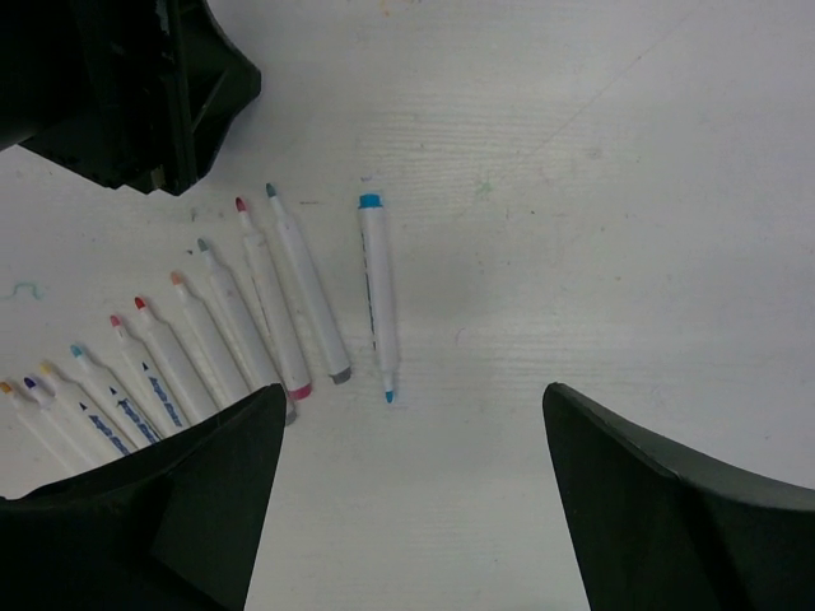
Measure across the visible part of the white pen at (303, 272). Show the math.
Actual span ≈ 11.3 cm
Opposite edges: (271, 185), (344, 380)
Span in pixels = √((344 − 271)² + (380 − 185)²) = 208 px
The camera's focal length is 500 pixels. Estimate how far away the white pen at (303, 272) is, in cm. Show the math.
Distance from the camera = focal length × actual span ÷ span in pixels = 500 × 11.3 ÷ 208 = 27.2 cm
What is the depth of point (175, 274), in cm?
27.1
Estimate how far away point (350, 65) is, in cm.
25.3
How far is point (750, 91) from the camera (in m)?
0.25
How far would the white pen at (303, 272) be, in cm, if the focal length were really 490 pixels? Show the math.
Distance from the camera = focal length × actual span ÷ span in pixels = 490 × 11.3 ÷ 208 = 26.6 cm
